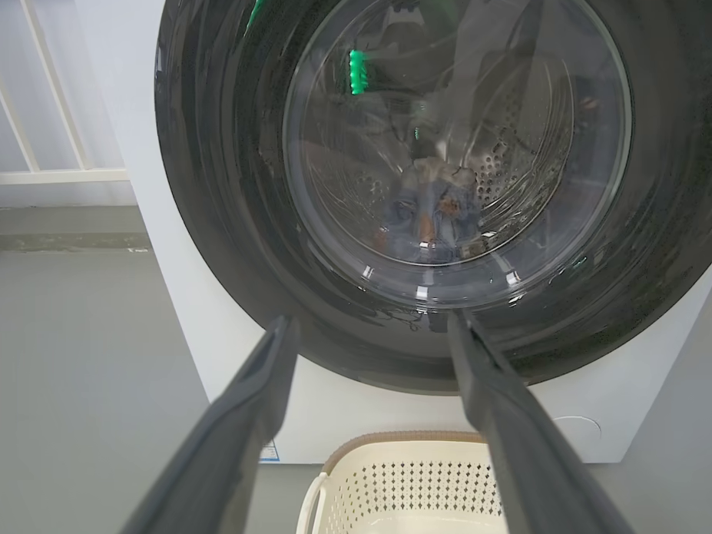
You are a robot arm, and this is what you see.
How far from the camera would you say point (510,202) is (m)? No need to be exact. 0.35 m
Quick one: depth of point (334,14) (m)? No need to be exact. 0.26 m
How far is point (263,232) from me, looking through this camera (m)? No need to be exact. 0.33 m
Is it point (84,406) or point (347,217) that's closer to the camera? point (347,217)
I'm wondering how far point (307,333) is from point (510,202). Give it in m. No need to be exact. 0.23 m
